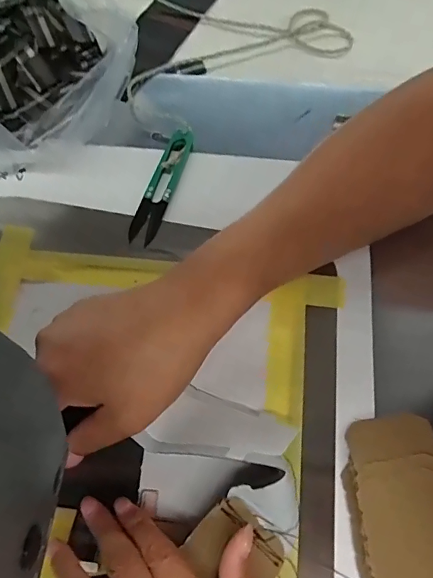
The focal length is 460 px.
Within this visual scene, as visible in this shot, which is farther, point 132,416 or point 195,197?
point 195,197

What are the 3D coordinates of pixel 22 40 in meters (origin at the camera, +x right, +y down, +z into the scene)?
(-0.165, -0.208, 0.411)

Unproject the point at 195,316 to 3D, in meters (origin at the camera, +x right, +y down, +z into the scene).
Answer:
(-0.011, 0.015, 0.240)

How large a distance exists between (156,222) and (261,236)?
128 mm

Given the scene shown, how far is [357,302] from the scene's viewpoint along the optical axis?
0.32m

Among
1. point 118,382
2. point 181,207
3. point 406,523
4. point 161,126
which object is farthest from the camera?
point 161,126

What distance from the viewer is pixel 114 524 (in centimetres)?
24.0

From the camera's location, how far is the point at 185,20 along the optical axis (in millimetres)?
481

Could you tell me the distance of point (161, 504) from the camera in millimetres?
266

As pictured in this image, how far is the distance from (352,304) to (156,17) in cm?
35.1

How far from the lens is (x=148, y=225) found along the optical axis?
1.169 ft

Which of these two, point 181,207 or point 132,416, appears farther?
point 181,207

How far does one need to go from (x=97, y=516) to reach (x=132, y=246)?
19.1 cm

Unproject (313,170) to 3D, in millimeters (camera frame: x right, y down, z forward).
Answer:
(54, -65, 270)

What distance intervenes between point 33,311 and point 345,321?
22.3 cm

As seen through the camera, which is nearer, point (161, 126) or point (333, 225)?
point (333, 225)

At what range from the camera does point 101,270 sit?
0.34 m

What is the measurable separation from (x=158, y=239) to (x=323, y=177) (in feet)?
0.44

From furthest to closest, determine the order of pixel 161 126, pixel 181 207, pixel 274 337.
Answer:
1. pixel 161 126
2. pixel 181 207
3. pixel 274 337

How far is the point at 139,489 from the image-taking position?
0.27 m

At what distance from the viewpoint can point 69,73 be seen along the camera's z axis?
41.8cm

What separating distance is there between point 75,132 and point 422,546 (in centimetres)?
38.2

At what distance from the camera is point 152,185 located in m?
0.37
